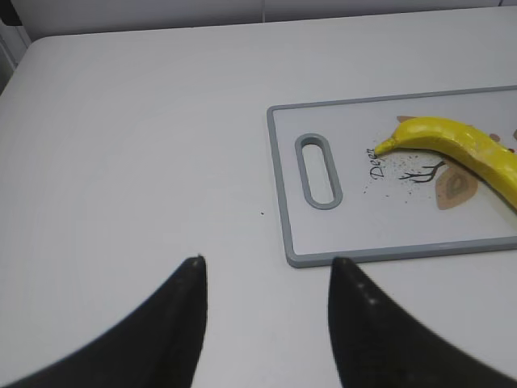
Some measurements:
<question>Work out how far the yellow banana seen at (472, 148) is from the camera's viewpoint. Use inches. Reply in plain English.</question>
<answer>As far as I can tell, the yellow banana seen at (472, 148) is 16.3 inches from the camera.</answer>
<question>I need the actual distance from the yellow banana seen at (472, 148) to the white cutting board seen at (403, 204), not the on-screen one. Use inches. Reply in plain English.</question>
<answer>Straight-line distance, the yellow banana seen at (472, 148) to the white cutting board seen at (403, 204): 3.7 inches.</answer>
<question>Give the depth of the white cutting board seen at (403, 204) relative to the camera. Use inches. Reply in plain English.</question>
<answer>The white cutting board seen at (403, 204) appears at a camera distance of 15.9 inches.</answer>
